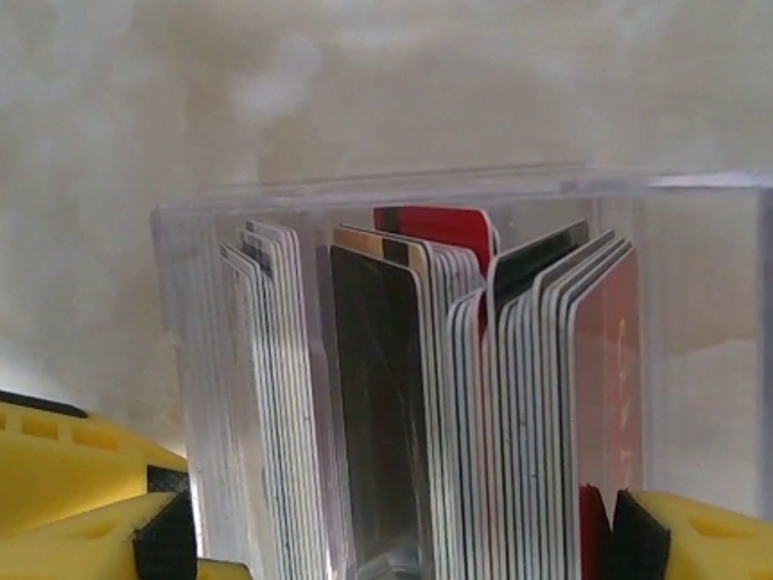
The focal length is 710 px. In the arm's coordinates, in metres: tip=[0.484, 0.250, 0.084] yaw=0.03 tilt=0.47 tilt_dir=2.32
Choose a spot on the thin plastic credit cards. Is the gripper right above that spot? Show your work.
Thin plastic credit cards: at (433, 417)
Where the gripper would land: (420, 501)
Gap right in the picture ≈ 0.001 m
Gap up in the picture ≈ 0.013 m
Picture right, in the arm's axes = (cos(yaw), sin(yaw)) = (cos(0.03), sin(0.03)) = (1.000, 0.030)
Picture up, in the arm's axes = (-sin(yaw), cos(yaw)) = (-0.030, 1.000)
Move = gap right × picture right + gap up × picture up = 0.001 × (1.000, 0.030) + 0.013 × (-0.030, 1.000) = (0.001, 0.013) m
New position = tip + move = (0.484, 0.250) + (0.001, 0.013) = (0.485, 0.263) m
Length of the move = √(0.001² + 0.013²) = 0.013 m
Lined up (within 0.02 m)? 0.013 < 0.02, so yes
